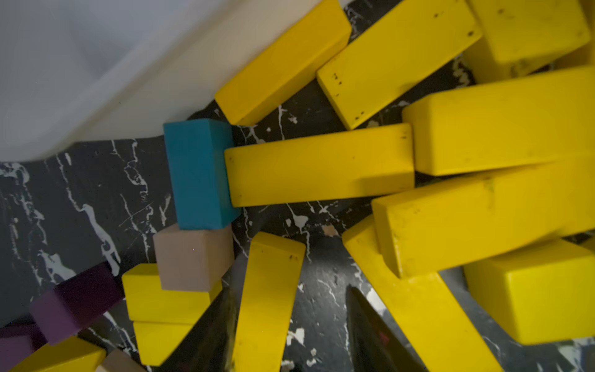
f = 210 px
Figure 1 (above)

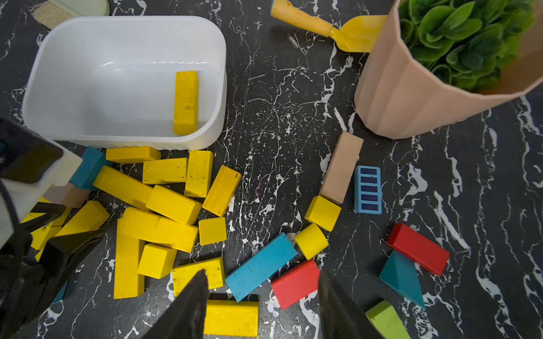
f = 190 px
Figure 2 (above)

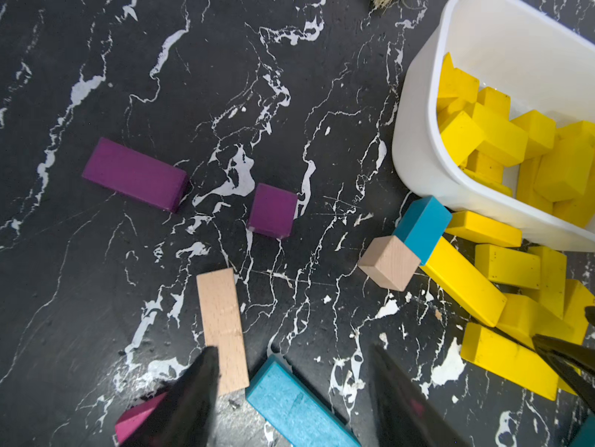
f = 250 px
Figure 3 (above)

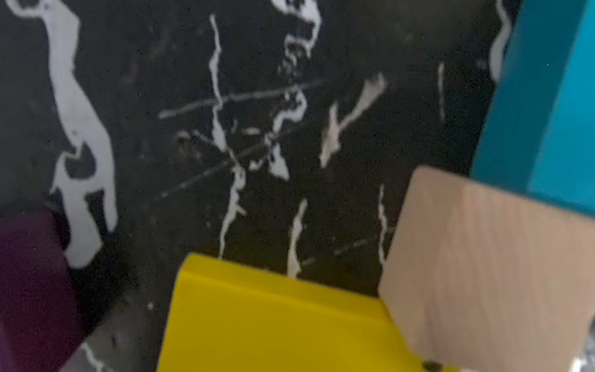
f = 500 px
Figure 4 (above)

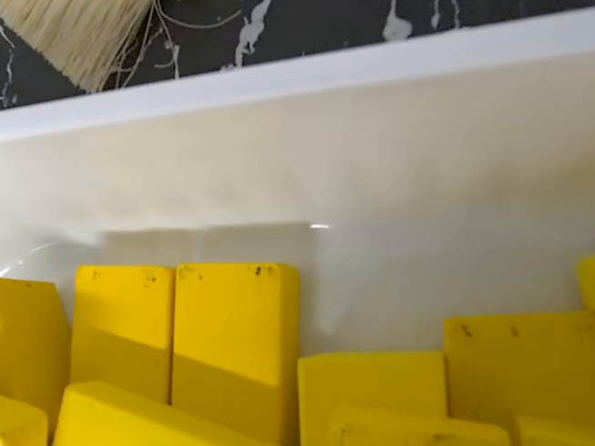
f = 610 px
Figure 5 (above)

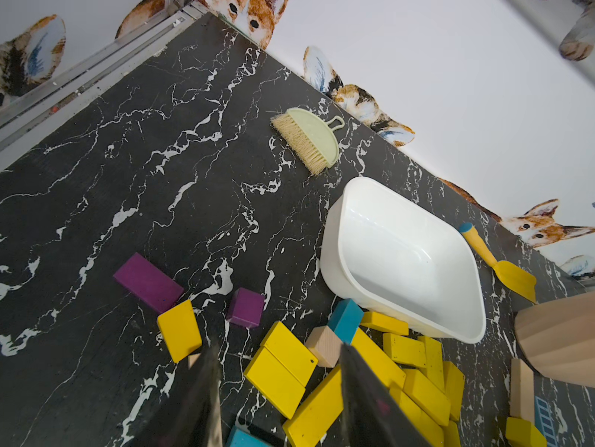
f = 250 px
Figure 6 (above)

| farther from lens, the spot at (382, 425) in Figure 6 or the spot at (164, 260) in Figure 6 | the spot at (164, 260) in Figure 6 |
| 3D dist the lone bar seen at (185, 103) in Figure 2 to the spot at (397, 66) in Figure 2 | 0.260m |
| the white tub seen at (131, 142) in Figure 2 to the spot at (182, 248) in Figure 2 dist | 0.134m |
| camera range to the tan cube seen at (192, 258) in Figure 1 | 0.102m |
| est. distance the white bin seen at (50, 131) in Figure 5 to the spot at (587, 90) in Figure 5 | 0.091m |
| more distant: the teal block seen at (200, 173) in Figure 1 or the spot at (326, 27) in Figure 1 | the teal block seen at (200, 173) in Figure 1 |
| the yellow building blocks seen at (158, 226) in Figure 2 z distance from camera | 0.239m |
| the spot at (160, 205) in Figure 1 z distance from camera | 0.135m |
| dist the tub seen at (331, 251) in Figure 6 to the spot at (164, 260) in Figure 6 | 0.192m |
